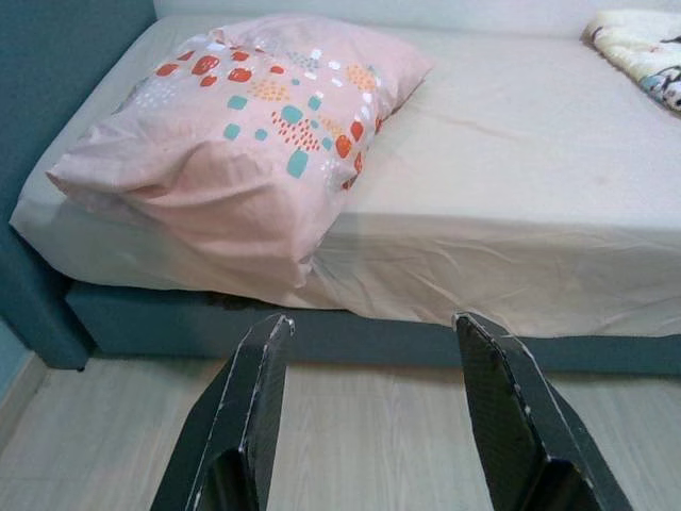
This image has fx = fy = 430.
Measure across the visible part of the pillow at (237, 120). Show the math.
Real size ≈ 33.2 cm
Opposite edges: (154, 72), (351, 186)
Apparent size = √((351 - 154)² + (186 - 72)²) = 228 px
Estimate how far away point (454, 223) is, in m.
0.651
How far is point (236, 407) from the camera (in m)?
0.075
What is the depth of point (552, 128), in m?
0.849
